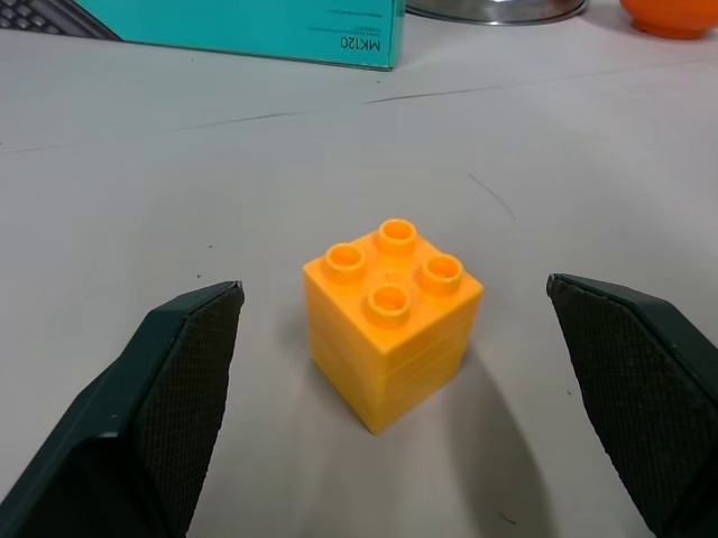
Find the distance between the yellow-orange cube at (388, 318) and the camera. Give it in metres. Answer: That's 0.090 m.
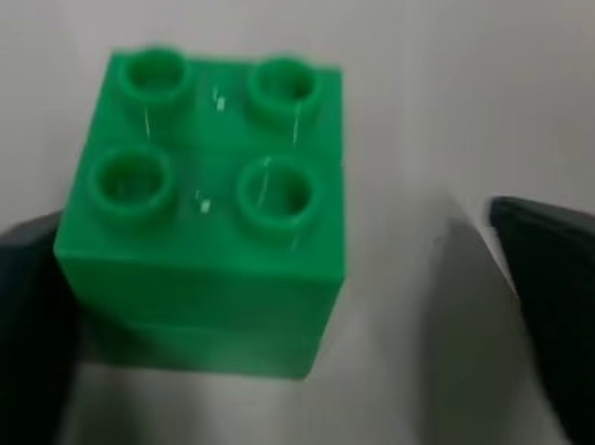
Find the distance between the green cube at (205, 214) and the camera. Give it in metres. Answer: That's 0.068 m.
